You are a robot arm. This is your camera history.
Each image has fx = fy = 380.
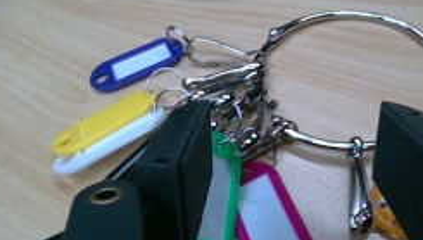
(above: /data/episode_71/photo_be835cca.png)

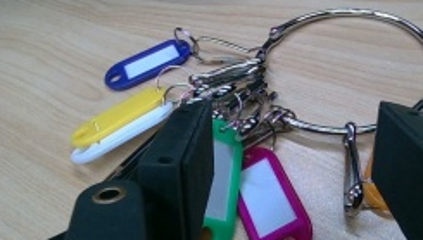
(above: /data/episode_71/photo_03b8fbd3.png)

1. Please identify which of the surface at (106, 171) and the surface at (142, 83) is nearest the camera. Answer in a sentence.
Between the surface at (106, 171) and the surface at (142, 83), the lens is nearest to the surface at (106, 171).
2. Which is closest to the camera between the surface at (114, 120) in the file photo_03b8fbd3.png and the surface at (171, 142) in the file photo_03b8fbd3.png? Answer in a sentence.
Of the surface at (114, 120) in the file photo_03b8fbd3.png and the surface at (171, 142) in the file photo_03b8fbd3.png, the shallower in depth is the surface at (171, 142) in the file photo_03b8fbd3.png.
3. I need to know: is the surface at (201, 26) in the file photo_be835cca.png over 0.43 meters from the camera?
nope
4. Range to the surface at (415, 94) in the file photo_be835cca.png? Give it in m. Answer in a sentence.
From the lens, the surface at (415, 94) in the file photo_be835cca.png is about 0.149 meters away.
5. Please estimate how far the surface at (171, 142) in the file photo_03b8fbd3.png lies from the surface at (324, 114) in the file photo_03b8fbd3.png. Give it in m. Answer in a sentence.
The surface at (171, 142) in the file photo_03b8fbd3.png and the surface at (324, 114) in the file photo_03b8fbd3.png are 0.094 meters apart.
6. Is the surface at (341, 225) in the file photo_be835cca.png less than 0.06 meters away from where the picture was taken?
nope
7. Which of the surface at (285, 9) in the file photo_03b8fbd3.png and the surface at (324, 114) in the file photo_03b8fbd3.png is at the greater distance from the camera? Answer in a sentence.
In terms of distance to the camera, between the surface at (285, 9) in the file photo_03b8fbd3.png and the surface at (324, 114) in the file photo_03b8fbd3.png the larger belongs to the surface at (285, 9) in the file photo_03b8fbd3.png.
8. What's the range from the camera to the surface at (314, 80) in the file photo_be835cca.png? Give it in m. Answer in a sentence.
Looking through the camera, the surface at (314, 80) in the file photo_be835cca.png is about 0.165 meters away.
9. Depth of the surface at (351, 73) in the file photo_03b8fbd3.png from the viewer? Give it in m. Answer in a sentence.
The surface at (351, 73) in the file photo_03b8fbd3.png lies at roughly 0.169 meters from the camera.
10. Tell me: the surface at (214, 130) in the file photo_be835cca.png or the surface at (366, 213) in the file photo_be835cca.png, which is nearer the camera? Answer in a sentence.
Checking the surface at (214, 130) in the file photo_be835cca.png against the surface at (366, 213) in the file photo_be835cca.png, the one with less depth is the surface at (366, 213) in the file photo_be835cca.png.
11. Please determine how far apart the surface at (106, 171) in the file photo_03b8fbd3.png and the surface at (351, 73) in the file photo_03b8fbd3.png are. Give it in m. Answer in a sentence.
The direct distance between the surface at (106, 171) in the file photo_03b8fbd3.png and the surface at (351, 73) in the file photo_03b8fbd3.png works out to 0.118 meters.
